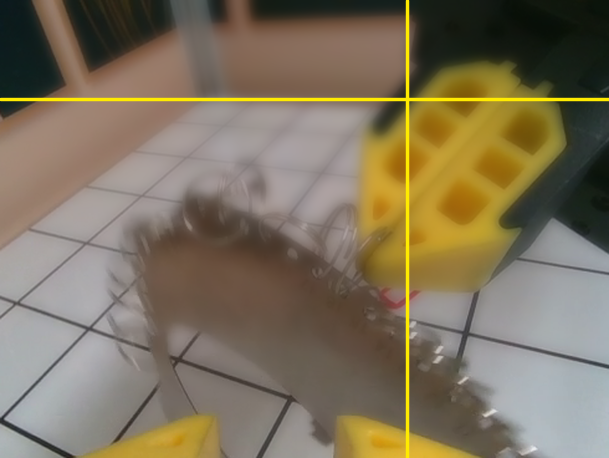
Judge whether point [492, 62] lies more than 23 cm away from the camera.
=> nope
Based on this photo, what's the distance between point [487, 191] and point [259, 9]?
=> 74.9 cm
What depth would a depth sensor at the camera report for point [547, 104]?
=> 13.3 cm
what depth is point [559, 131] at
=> 13.0 cm
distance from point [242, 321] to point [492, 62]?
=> 10.6 cm
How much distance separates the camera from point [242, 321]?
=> 15.9 cm
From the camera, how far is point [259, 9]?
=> 79.0 cm
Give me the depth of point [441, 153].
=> 13.6 cm
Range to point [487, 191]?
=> 13.1 cm
